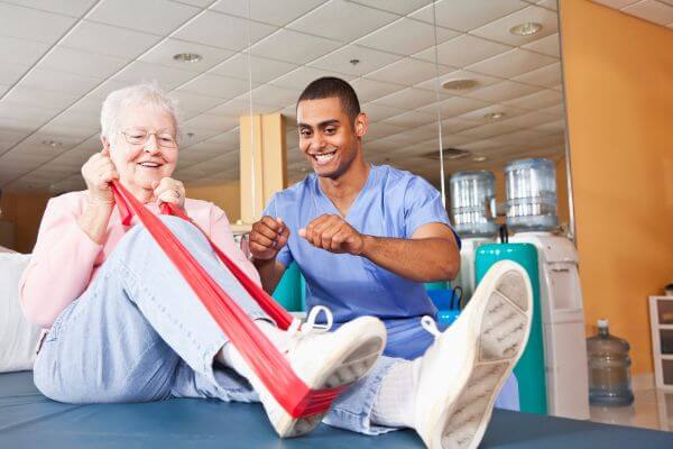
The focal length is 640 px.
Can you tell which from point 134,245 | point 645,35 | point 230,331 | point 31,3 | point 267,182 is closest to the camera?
point 230,331

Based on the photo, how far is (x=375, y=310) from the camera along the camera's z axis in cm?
180

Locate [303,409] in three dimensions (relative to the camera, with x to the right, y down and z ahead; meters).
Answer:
(-0.05, 0.30, 1.03)

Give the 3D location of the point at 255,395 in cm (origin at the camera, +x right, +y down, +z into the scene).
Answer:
(-17, 36, 136)

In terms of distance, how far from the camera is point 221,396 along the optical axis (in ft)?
4.74

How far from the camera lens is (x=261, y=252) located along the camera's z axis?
1792 millimetres

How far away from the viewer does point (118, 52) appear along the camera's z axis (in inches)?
190

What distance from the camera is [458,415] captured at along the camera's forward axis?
41.4 inches

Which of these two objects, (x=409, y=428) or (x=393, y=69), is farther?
(x=393, y=69)

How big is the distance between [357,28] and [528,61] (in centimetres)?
154

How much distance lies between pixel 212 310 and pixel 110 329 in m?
0.34

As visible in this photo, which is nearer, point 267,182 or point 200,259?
point 200,259

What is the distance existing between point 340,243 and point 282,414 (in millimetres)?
477

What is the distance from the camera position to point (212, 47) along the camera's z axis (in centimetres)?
479

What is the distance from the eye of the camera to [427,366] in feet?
3.56

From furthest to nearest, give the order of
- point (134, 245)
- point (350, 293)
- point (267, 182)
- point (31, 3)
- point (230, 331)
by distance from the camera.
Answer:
point (267, 182), point (31, 3), point (350, 293), point (134, 245), point (230, 331)

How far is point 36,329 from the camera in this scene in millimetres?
2129

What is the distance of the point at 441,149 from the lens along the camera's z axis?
19.1ft

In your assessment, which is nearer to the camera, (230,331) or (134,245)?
(230,331)

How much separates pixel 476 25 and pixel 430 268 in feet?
11.4

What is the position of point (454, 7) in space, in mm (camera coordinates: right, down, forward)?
(808, -1482, 4375)

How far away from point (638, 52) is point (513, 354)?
4638mm

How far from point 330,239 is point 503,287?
0.48 metres
